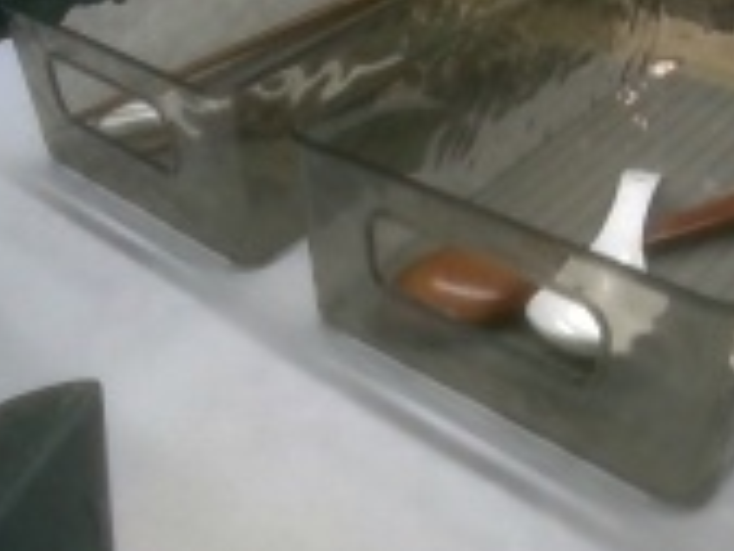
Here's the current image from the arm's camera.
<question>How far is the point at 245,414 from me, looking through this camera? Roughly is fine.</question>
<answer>309 mm or so.</answer>
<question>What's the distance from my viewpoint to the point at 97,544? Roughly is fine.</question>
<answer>That's 86 mm.</answer>
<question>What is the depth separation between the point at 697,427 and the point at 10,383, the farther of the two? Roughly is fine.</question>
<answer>83 mm.</answer>
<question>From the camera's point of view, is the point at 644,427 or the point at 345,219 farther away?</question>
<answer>My answer is the point at 345,219.</answer>
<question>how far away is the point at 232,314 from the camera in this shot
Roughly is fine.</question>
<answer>About 350 mm.</answer>
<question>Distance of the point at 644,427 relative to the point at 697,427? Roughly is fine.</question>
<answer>roughly 15 mm</answer>
